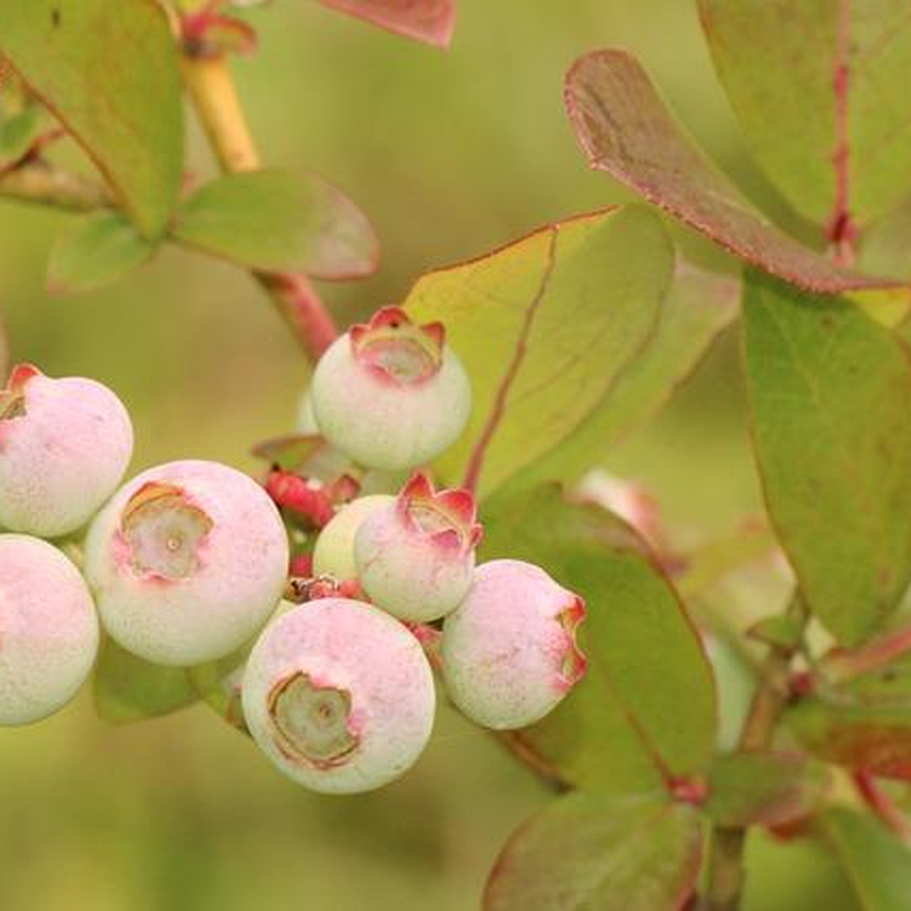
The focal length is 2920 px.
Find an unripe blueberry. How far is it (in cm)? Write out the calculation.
Position in the image: (186, 562)
Endpoints: (122, 645), (250, 478)
Size in pixels = √((250 - 122)² + (645 - 478)²) = 210 px
Actual size ≈ 1.1 cm
Distance from the camera = focal length · actual size / size in pixels = 2920 · 1.1 / 210 = 15.3 cm
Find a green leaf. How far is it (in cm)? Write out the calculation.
Position in the image: (841, 449)
Endpoints: (798, 291), (880, 624)
Size in pixels = √((880 - 798)² + (624 - 291)²) = 343 px
Actual size ≈ 2.2 cm
Distance from the camera = focal length · actual size / size in pixels = 2920 · 2.2 / 343 = 18.7 cm
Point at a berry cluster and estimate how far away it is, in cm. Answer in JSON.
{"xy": [240, 570], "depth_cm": 15.4}
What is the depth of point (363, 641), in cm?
15.2
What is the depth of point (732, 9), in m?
0.187
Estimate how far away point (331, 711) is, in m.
0.154
